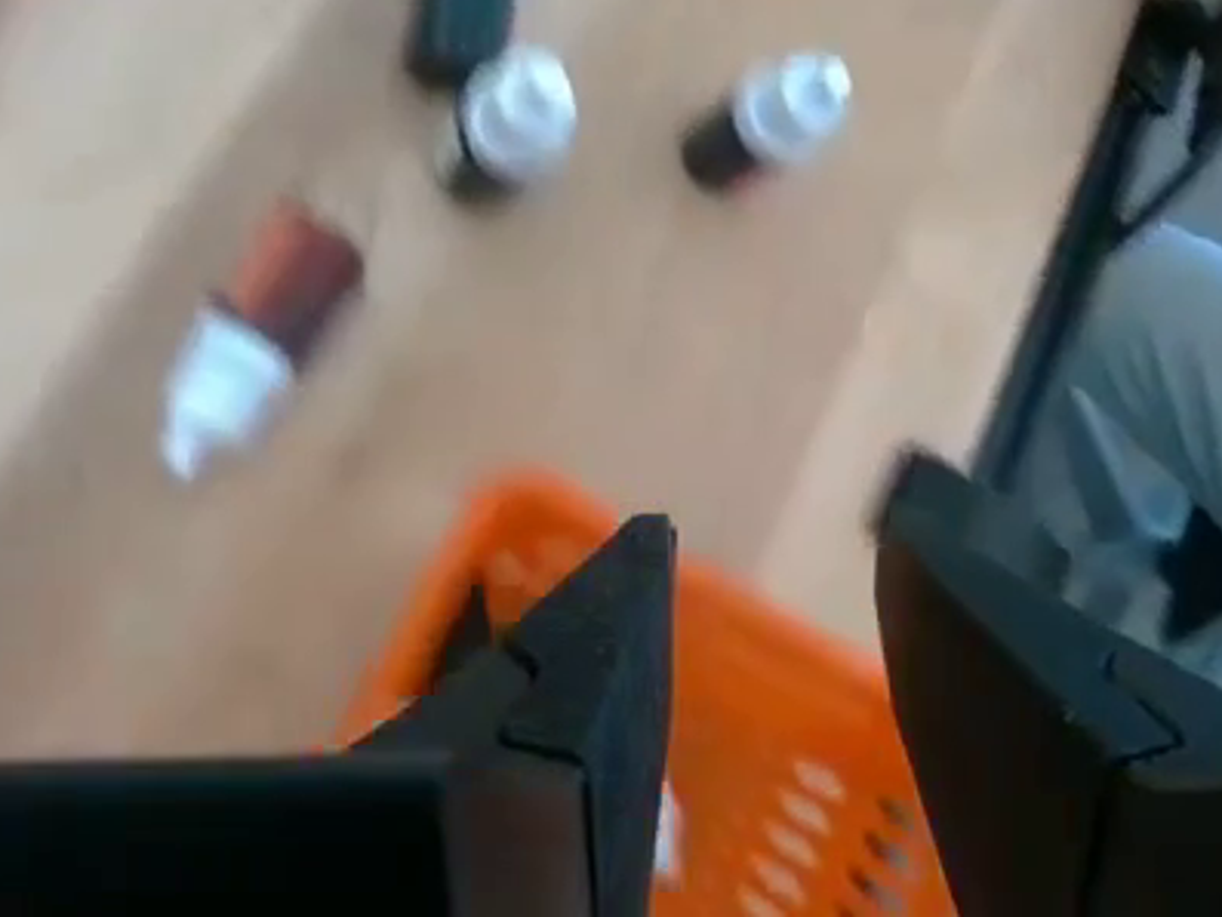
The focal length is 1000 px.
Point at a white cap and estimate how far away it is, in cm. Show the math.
Pixel: (232, 367)
Opposite edges: (173, 471), (254, 329)
Size in the image = sqrt((254 - 173)^2 + (471 - 329)^2) = 163 px
Real size ≈ 2.8 cm
Depth = focal length * real size / size in the image = 1000 * 2.8 / 163 = 17.2 cm
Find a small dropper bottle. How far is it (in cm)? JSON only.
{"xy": [466, 4], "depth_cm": 19.1}
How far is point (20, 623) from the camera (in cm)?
16.6
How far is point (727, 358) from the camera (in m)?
0.229
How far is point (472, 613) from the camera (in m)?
0.149
